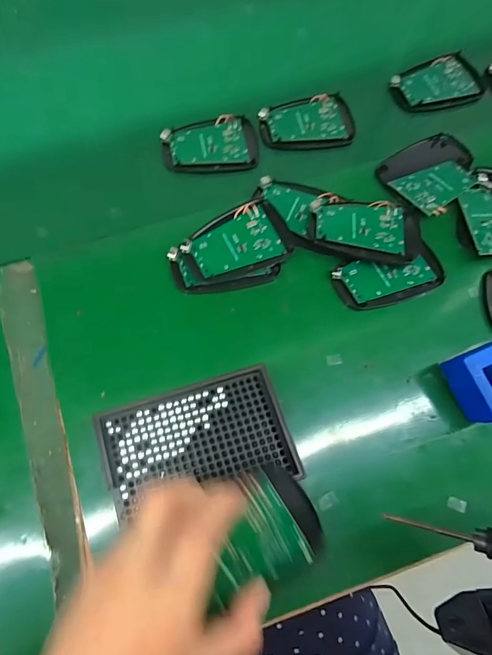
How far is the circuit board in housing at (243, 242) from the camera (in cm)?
32.8
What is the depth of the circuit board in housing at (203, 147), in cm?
37.5
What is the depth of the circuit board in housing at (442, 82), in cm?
39.7
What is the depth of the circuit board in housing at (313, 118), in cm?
38.4
